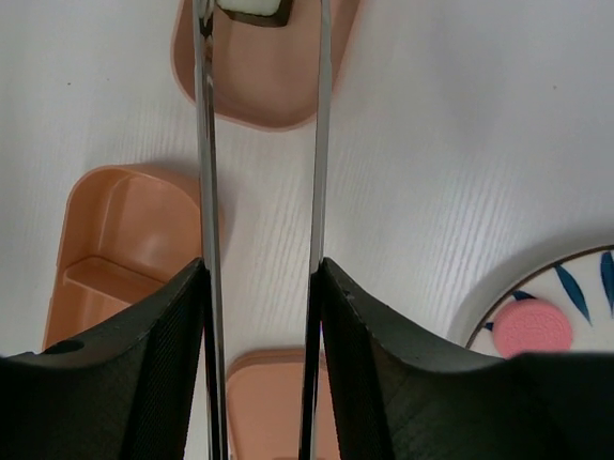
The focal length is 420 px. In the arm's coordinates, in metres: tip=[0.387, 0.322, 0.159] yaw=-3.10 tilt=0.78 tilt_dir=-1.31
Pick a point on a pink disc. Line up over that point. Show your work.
Pink disc: at (530, 325)
Where the gripper would land: (307, 213)
Error right in the image ≈ 0.140 m
Error up in the image ≈ -0.065 m
Image right, in the arm's axes = (cos(yaw), sin(yaw)) = (cos(-3.10), sin(-3.10)) = (-0.999, -0.042)
Image up, in the arm's axes = (-sin(yaw), cos(yaw)) = (0.042, -0.999)
Move = error right × image right + error up × image up = 0.140 × (-0.999, -0.042) + (-0.065) × (0.042, -0.999) = (-0.143, 0.059) m
Target = tip + move = (0.387, 0.322) + (-0.143, 0.059) = (0.244, 0.381) m
Distance to move = √((-0.143)² + 0.059²) = 0.155 m
Lined up before the move (within 0.02 m)? 0.155 ≥ 0.02, so no
